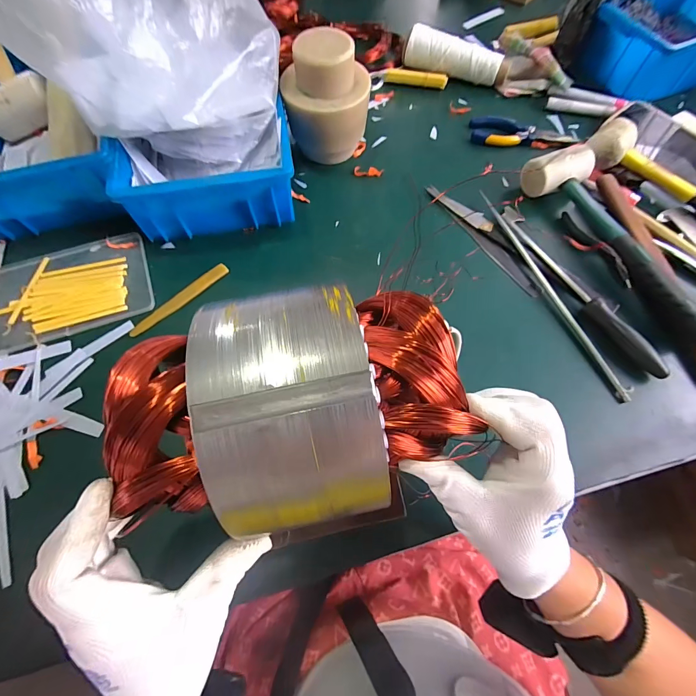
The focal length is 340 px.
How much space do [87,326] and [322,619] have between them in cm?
43.0

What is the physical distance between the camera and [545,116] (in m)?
0.535

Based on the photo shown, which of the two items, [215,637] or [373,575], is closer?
[215,637]

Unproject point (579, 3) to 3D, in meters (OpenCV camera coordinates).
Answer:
(0.357, -0.531, 0.527)

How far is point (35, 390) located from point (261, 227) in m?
0.308

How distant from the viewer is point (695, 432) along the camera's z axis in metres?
0.339

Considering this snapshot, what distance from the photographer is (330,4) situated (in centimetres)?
69.5

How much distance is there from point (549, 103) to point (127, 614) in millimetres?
757

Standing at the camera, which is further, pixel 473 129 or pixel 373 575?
pixel 473 129

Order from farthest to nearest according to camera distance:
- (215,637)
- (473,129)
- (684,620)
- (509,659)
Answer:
(684,620) → (473,129) → (509,659) → (215,637)

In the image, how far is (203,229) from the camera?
43.5 cm

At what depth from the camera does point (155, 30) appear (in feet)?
1.028

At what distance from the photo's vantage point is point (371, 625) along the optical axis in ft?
1.173

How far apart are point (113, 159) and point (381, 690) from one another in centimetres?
58.7

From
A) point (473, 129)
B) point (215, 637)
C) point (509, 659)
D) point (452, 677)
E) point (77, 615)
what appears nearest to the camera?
point (77, 615)

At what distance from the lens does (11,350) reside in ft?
1.226

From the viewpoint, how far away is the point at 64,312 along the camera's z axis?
0.385 metres

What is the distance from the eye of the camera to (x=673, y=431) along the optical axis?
0.341 m

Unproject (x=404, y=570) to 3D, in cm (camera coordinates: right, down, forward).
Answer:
(7.4, 29.0, 44.5)

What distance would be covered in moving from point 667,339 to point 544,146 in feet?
1.037

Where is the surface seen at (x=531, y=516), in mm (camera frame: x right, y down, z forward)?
(105, 97, 196)

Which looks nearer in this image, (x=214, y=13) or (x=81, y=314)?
(x=214, y=13)

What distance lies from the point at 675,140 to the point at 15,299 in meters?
0.934
